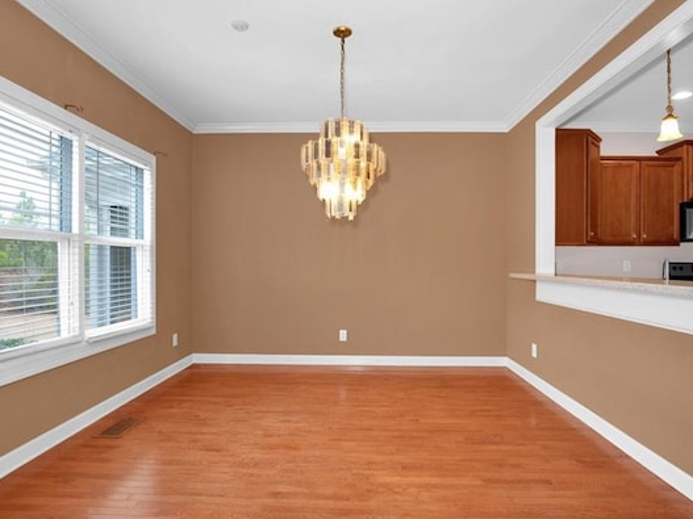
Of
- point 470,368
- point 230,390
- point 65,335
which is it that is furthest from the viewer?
point 470,368

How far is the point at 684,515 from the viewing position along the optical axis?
6.59 feet

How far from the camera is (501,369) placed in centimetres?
464

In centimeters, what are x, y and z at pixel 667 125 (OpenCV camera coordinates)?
(226, -95, 288)

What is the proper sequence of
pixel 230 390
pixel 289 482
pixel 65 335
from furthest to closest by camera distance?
1. pixel 230 390
2. pixel 65 335
3. pixel 289 482

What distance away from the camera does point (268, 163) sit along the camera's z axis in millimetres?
4825

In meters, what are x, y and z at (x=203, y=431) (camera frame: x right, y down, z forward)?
(-1.04, 1.25, 2.95)

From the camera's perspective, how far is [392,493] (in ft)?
7.14

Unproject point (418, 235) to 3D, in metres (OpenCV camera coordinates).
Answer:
(0.85, -0.28, 4.78)

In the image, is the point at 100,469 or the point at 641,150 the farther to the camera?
the point at 641,150

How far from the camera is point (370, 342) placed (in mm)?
4789

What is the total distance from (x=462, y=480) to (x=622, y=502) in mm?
800

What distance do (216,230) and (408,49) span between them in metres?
2.98

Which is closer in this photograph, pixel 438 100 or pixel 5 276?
pixel 5 276

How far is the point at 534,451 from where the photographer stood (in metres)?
2.66

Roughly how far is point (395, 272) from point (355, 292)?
0.52 meters

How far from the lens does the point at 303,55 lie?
3190 millimetres

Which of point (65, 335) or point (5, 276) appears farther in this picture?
point (65, 335)

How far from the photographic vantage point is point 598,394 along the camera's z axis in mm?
2997

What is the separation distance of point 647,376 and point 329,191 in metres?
2.33

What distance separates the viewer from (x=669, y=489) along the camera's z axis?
224cm

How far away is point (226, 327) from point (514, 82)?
3.98 meters

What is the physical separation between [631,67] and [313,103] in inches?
105
